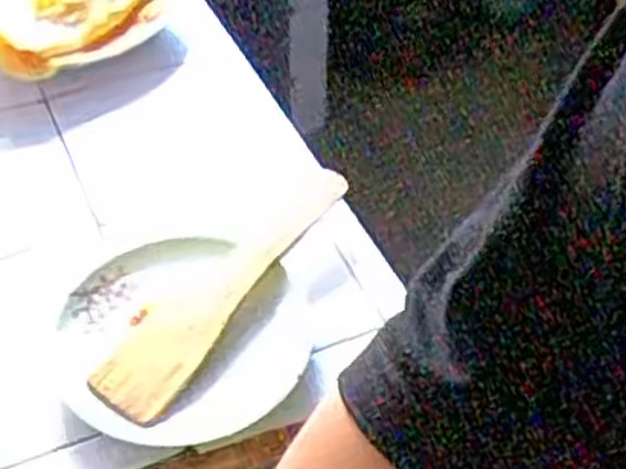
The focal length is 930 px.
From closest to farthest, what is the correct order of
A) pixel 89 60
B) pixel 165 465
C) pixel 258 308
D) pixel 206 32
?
pixel 165 465, pixel 258 308, pixel 89 60, pixel 206 32

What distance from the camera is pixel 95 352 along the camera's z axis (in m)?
0.526

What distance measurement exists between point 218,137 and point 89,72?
0.160m

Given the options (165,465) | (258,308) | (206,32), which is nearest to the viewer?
(165,465)

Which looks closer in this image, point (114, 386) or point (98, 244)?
point (114, 386)

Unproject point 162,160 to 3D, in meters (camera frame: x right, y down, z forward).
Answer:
(-0.131, -0.064, 0.810)

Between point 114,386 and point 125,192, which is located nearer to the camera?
point 114,386

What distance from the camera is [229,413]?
1.711 feet

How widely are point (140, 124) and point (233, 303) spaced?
0.888 feet

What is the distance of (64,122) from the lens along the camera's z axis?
2.396ft

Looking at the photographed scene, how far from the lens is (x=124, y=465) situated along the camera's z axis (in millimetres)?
494

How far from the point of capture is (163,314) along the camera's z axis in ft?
1.800

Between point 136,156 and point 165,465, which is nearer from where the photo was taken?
point 165,465

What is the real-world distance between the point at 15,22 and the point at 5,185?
1.157 ft

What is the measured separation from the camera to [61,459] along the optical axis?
0.501 meters

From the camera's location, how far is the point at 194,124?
0.822m

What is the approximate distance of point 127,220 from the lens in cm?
81.1

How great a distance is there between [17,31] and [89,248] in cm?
34.4

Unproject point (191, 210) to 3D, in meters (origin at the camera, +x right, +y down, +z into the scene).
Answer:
(-0.113, -0.022, 0.864)

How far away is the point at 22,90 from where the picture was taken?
2.312 feet

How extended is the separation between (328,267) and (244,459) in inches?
5.63

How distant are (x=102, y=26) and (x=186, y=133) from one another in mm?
119

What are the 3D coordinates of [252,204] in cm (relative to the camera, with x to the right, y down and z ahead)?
(-5.9, -2.9, 90.6)
